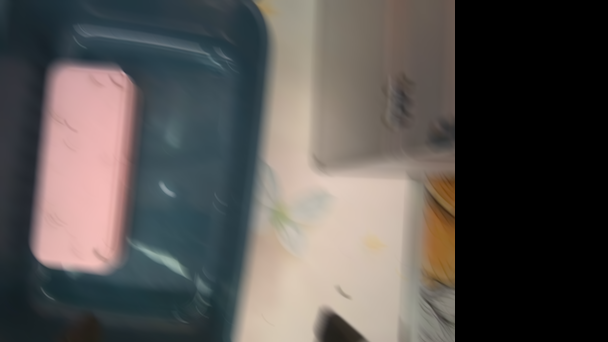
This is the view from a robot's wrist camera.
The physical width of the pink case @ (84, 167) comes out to 9 cm.
